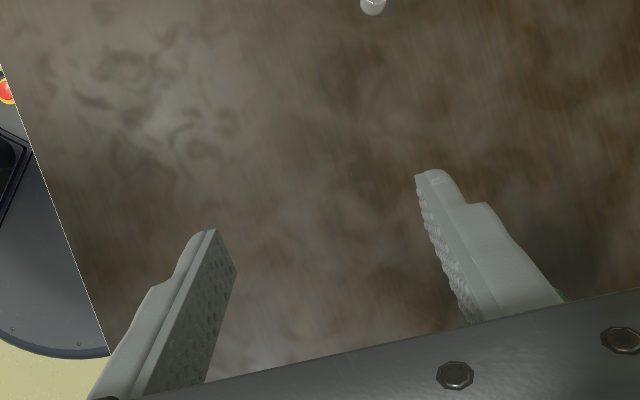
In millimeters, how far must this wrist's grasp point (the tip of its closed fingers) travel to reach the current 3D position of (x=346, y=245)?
182

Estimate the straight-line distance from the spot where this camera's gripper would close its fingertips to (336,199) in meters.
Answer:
0.176

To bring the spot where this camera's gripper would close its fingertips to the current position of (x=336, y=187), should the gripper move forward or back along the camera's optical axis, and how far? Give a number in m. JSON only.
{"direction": "forward", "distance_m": 0.175}

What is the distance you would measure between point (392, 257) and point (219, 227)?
0.131 meters

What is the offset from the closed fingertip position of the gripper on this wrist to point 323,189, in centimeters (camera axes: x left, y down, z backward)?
(-0.2, -1.7, -17.5)

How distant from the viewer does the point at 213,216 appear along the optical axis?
0.335 metres

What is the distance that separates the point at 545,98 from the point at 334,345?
23.9cm

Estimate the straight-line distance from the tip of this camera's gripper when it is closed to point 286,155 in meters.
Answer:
0.180

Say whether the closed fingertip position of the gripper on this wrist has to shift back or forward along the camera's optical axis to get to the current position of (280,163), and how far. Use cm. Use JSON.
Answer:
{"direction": "forward", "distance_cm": 17.4}

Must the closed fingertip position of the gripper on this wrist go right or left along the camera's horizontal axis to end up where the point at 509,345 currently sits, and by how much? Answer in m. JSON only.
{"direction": "right", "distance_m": 0.025}

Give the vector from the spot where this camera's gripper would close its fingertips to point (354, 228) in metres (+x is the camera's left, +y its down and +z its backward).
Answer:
(-0.025, 0.012, -0.177)

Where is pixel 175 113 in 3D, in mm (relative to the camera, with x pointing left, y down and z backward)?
(106, -63, -327)

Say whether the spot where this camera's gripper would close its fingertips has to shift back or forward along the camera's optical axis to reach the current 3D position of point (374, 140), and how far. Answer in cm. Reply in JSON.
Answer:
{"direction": "forward", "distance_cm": 17.0}

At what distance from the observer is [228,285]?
0.150 metres

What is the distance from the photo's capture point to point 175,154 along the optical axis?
13.00 inches

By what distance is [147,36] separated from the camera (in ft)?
1.056

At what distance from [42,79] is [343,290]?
10.65 inches

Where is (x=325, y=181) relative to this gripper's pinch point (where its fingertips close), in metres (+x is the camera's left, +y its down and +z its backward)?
(-0.004, -0.023, -0.174)

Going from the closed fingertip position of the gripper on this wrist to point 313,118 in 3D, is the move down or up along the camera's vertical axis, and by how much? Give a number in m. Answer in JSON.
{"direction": "up", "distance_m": 0.068}

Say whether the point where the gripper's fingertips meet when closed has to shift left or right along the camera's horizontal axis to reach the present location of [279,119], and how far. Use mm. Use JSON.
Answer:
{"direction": "left", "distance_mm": 30}
